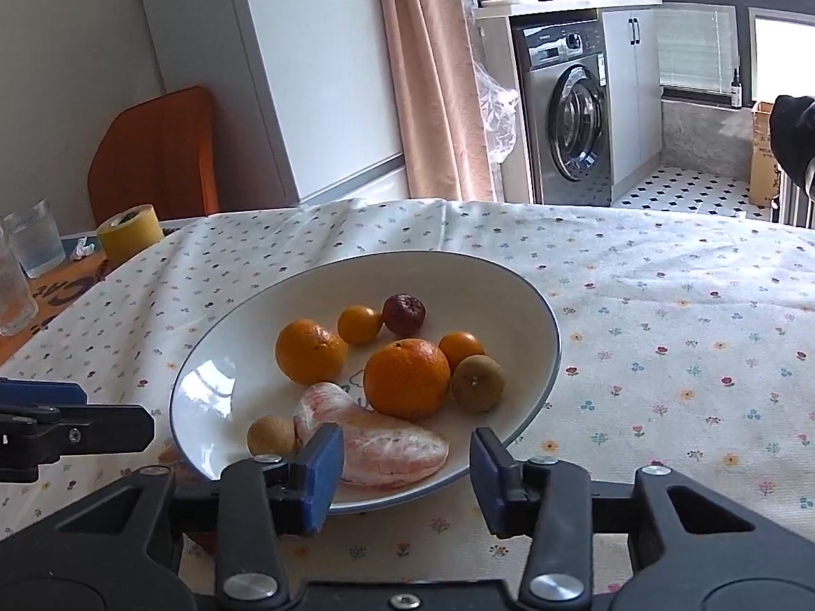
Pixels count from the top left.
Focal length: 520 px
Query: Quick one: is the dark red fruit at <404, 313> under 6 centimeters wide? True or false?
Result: true
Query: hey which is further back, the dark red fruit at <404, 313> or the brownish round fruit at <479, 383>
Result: the dark red fruit
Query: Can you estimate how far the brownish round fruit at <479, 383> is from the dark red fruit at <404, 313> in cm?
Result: 8.0 centimeters
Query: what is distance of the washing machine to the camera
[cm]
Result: 169.5 centimeters
